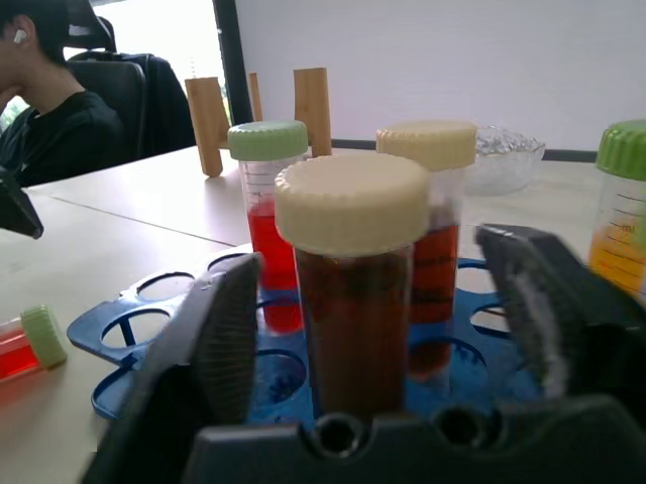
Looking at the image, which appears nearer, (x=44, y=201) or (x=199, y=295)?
(x=199, y=295)

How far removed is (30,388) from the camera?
0.213m

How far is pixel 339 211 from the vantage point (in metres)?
0.075

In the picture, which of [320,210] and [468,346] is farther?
[468,346]

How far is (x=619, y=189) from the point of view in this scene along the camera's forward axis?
11.3 centimetres

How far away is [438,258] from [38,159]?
105.9 cm

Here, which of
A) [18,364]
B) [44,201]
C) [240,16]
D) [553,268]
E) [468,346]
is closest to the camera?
[553,268]

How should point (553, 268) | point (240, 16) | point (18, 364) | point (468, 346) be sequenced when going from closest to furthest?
point (553, 268)
point (468, 346)
point (18, 364)
point (240, 16)

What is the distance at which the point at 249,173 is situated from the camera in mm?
170

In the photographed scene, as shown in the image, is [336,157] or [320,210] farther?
[336,157]

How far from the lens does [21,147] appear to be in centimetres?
95.3

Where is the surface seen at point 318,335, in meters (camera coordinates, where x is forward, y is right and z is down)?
(0.094, 0.000, 0.022)

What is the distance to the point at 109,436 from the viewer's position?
2.31 inches

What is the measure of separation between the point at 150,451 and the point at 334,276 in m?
0.045

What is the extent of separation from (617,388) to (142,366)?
80 millimetres

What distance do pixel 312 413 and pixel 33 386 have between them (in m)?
0.187

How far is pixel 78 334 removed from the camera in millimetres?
172

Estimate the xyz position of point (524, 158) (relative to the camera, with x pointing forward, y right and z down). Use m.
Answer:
(0.422, 0.221, -0.090)

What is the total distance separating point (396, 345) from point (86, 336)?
141 mm

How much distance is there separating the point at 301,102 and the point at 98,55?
81.3cm

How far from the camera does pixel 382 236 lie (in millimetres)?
77

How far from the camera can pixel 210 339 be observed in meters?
0.069

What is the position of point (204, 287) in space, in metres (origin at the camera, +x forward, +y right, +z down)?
(0.079, -0.023, 0.009)
